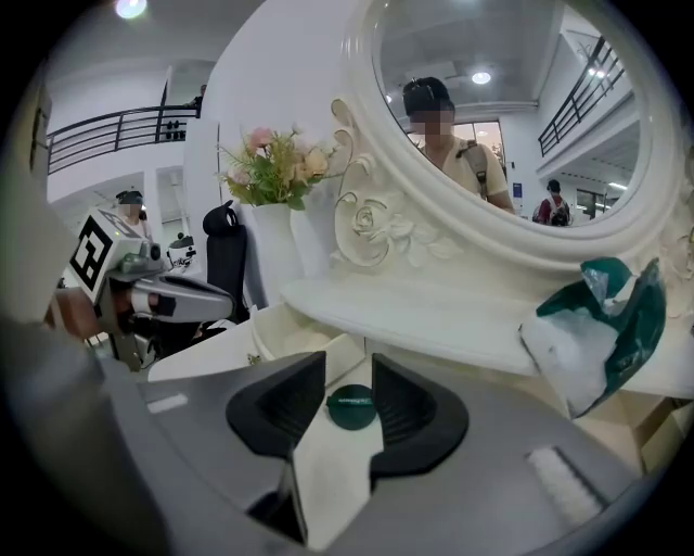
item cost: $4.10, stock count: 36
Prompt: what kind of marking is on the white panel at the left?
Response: it has a black and white square pattern, like a printed tracking marker.

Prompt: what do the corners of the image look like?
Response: they're dark, with a rounded black edge around the view.

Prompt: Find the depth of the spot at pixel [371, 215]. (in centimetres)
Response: 23.3

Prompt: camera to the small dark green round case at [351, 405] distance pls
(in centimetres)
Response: 14.5

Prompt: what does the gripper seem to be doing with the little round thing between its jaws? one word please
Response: grasping

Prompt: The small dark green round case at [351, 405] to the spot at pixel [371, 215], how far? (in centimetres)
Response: 24.3

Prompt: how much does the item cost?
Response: the item costs $4.10.

